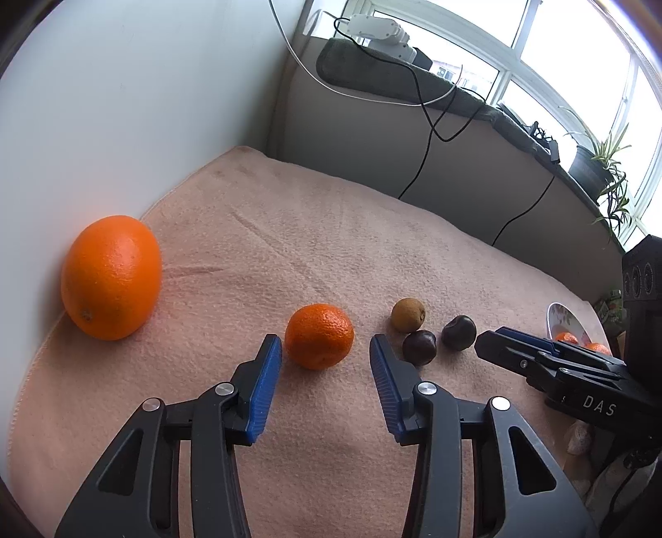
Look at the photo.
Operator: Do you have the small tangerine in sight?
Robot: Yes.
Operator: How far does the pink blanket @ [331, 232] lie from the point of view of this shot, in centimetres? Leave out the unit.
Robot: 22.6
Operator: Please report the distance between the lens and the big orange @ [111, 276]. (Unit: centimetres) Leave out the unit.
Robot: 8.7
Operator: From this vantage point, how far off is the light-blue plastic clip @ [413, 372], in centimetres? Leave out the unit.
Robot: Not in this picture.
